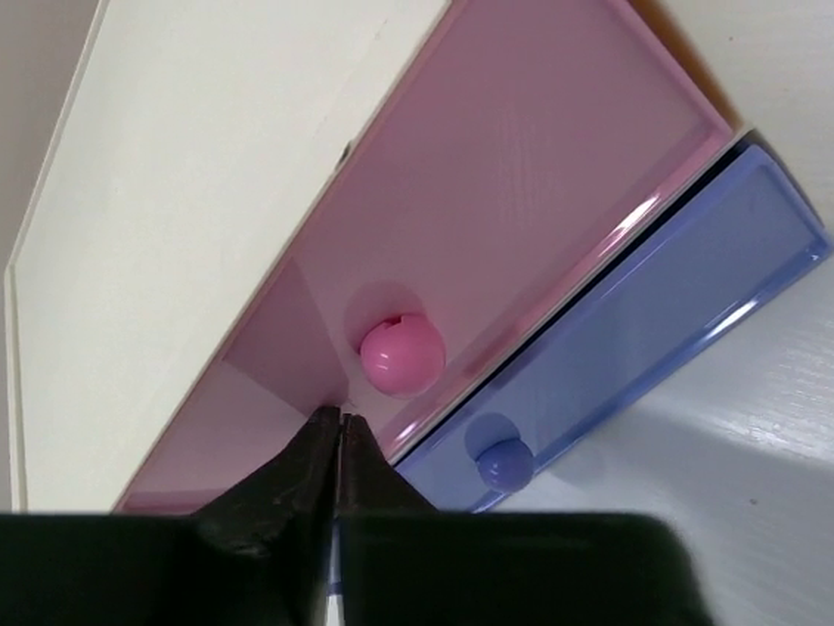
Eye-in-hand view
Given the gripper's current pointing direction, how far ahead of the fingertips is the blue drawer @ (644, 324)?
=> about 3.3 cm
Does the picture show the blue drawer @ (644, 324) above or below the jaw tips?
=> above
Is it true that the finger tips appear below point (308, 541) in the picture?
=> no
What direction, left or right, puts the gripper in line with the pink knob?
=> right
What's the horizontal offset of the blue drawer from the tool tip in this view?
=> right: 8.7 cm
